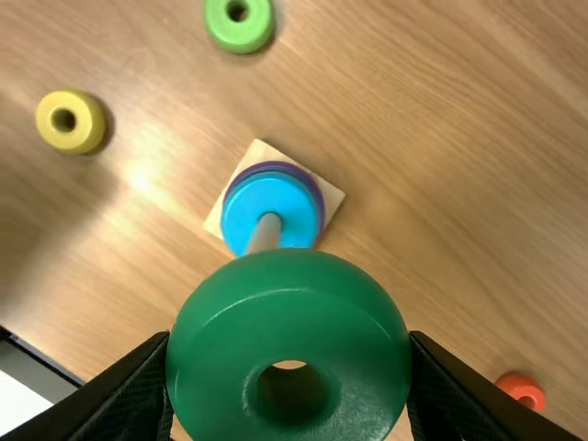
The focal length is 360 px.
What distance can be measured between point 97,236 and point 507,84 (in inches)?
14.39

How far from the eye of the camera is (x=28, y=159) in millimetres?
292

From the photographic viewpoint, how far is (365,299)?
0.255 ft

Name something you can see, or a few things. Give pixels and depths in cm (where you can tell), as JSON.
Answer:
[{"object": "peg", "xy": [265, 231], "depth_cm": 18.8}, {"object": "purple ring", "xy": [314, 188]}, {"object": "dark green ring", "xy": [285, 285]}, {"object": "light blue ring", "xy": [287, 203]}]

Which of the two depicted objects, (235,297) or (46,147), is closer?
(235,297)

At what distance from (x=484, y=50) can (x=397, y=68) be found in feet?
0.236

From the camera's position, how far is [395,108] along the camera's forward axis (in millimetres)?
291

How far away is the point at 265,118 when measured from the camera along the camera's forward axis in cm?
29.1

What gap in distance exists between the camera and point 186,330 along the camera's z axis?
77 millimetres

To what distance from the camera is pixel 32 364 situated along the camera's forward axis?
1.157ft

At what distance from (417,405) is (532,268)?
11.71 inches

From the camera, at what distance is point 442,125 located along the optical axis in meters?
0.294

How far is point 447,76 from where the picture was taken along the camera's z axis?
288 millimetres

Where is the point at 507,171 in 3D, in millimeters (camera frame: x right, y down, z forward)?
(187, -43, 301)

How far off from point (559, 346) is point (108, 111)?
45.1 cm

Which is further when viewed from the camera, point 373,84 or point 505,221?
point 505,221

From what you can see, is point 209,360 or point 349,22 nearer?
point 209,360

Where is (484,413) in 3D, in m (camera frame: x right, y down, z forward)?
(0.031, 0.031, 0.057)
